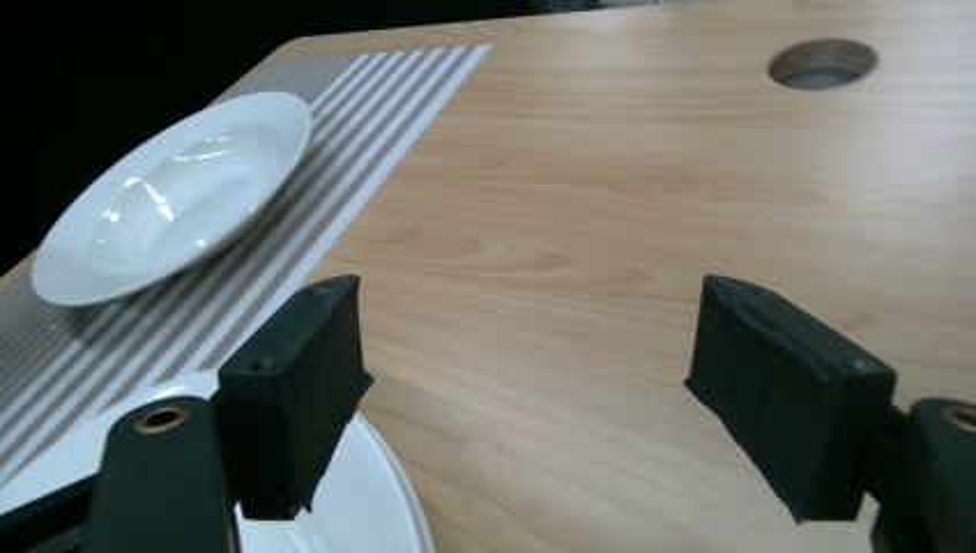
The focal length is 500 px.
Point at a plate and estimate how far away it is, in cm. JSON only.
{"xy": [178, 199], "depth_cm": 39.2}
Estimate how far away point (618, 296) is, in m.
0.215
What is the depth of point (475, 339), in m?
0.224
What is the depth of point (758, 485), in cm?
15.4
